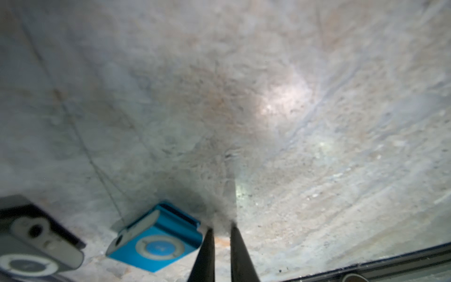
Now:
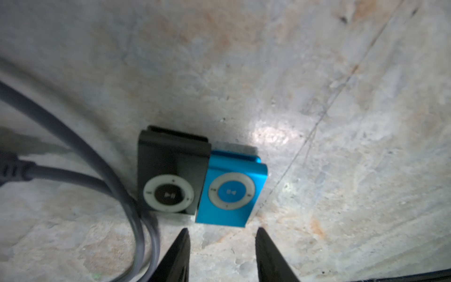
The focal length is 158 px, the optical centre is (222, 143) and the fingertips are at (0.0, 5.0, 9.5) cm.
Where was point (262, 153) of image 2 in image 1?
[71, 203]
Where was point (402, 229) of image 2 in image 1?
[345, 218]
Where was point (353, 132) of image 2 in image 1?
[148, 154]
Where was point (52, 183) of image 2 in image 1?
out of view
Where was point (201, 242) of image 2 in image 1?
[113, 275]
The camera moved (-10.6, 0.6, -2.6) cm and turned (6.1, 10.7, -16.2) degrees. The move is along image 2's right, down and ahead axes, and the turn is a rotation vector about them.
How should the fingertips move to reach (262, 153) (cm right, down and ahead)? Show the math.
Match in image 1: (71, 203)
Lens distortion: small
Without the rotation = (71, 203) rotated by (-6.1, -10.7, 16.2) degrees = (-25, 177)
Shift in x = -25 - 262 = -287 px
Pixels from centre = -25 - 222 = -247 px
Depth = (focal length * move right - pixels from centre * move ahead) / shift = (158 * (-10.6) - (-247) * (-2.6)) / (-287) = (-1674.8 - 642.2) / (-287) = -2317 / (-287) = 8.1 cm
Right of the camera = (x - centre x) * depth / focal length = (262 - 222) * 8.1 / 158 = 2.1 cm
Down from the camera = (y - centre y) * depth / focal length = (153 - 143) * 8.1 / 158 = 0.5 cm
Offset = (right, down, depth) - fingertips = (2.1, 0.5, 8.1) - (0.0, 5.0, 9.5) = (2.1, -4.5, -1.4) cm
Would the fingertips close on that exact spot? no
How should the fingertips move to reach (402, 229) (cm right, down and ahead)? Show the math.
Match in image 1: (345, 218)
Lens distortion: small
Without the rotation = (345, 218) rotated by (-6.1, -10.7, 16.2) degrees = (284, 257)
Shift in x = 284 - 402 = -118 px
Pixels from centre = 284 - 222 = 62 px
Depth = (focal length * move right - pixels from centre * move ahead) / shift = (158 * (-10.6) - 62 * (-2.6)) / (-118) = (-1674.8 - (-161.2)) / (-118) = -1513.6 / (-118) = 12.8 cm
Right of the camera ≈ 14.7 cm
Down from the camera ≈ 6.5 cm
Offset = (right, down, depth) - fingertips = (14.7, 6.5, 12.8) - (0.0, 5.0, 9.5) = (14.7, 1.5, 3.3) cm
Would the fingertips close on that exact spot? no
